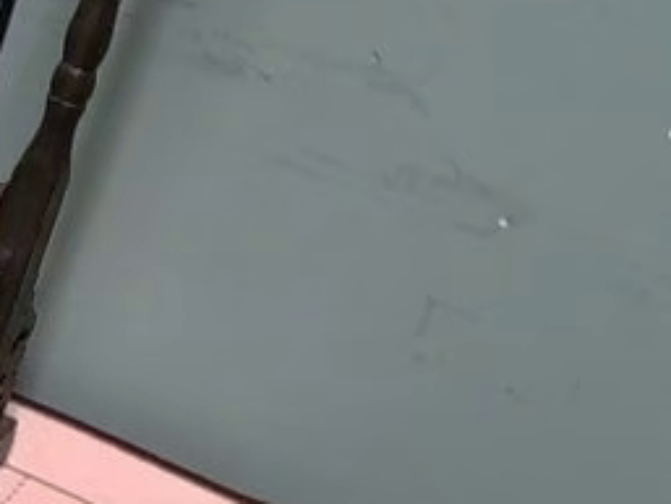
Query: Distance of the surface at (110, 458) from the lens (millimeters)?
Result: Approximately 411mm.
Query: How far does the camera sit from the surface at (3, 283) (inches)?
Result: Roughly 11.7in.
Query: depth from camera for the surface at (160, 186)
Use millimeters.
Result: Depth: 407mm.
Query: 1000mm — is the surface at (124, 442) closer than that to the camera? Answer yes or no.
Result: Yes.
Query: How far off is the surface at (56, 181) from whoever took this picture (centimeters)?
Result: 29.1cm.
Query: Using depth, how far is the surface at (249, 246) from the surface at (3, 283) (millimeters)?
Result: approx 130mm
